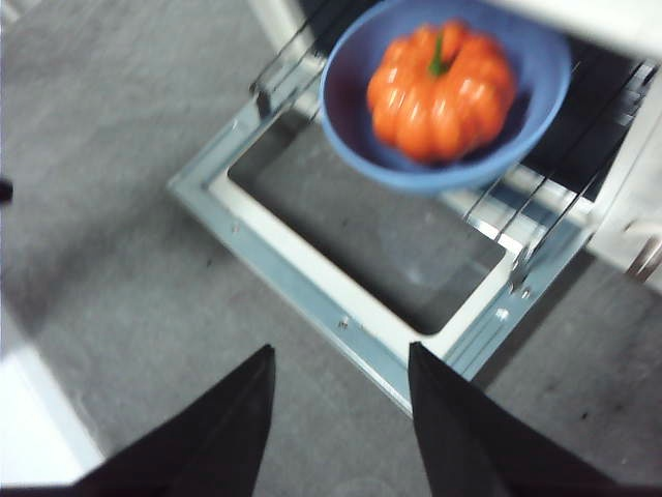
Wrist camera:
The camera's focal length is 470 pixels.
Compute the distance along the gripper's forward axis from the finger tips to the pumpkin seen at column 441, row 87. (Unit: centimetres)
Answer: 16.1 cm.
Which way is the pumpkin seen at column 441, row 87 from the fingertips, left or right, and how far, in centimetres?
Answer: Right: 5.4 cm.
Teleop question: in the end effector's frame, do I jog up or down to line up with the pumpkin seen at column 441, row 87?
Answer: Up.
